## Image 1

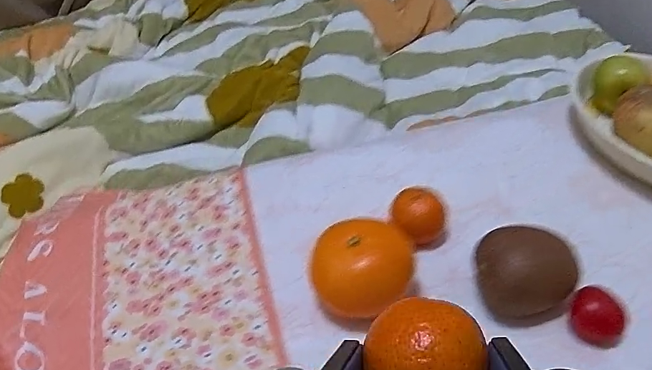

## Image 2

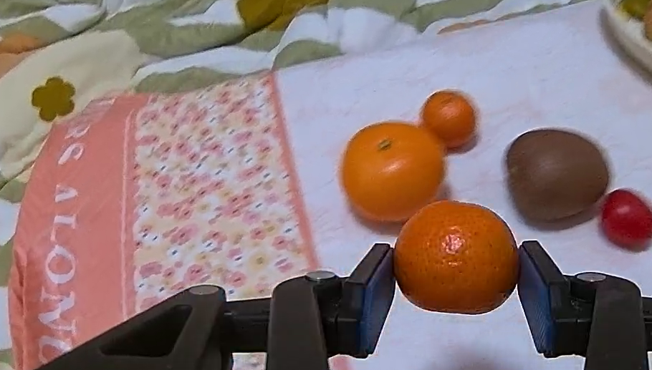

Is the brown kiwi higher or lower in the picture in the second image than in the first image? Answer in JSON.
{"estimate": "higher"}
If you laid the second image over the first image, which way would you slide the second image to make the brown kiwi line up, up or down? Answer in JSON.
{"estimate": "down"}
